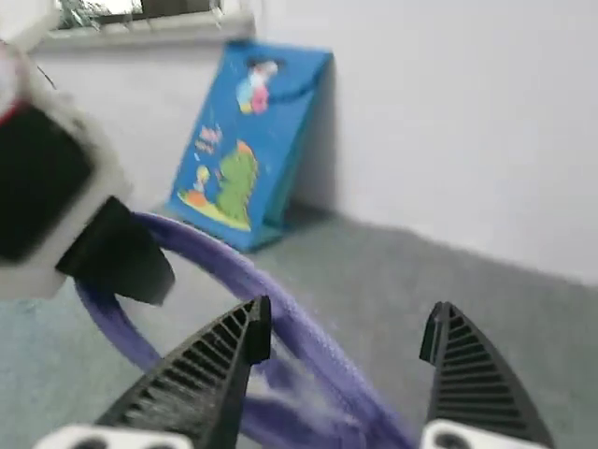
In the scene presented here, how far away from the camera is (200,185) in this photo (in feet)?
1.89

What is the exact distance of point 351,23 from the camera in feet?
1.55

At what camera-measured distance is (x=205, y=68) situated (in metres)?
0.66

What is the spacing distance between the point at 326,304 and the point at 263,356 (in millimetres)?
307

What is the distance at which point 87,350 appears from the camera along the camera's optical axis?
0.39 m

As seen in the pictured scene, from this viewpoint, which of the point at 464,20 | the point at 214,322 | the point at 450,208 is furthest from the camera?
the point at 450,208

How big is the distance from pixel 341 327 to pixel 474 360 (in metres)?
0.30

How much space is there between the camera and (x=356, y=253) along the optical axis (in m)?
0.50

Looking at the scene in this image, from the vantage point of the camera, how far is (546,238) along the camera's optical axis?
42.4 cm

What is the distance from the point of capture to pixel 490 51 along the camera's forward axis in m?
0.39

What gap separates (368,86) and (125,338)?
1.336 feet

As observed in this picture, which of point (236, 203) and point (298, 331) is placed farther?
point (236, 203)

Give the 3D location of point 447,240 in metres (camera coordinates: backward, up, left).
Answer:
(-0.498, -0.019, -0.164)

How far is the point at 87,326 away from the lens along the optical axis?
42.1 centimetres

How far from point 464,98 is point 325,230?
0.23 m

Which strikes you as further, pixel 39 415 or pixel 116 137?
pixel 116 137

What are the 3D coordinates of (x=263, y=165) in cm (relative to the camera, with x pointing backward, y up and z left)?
(-51.9, 7.4, 5.6)
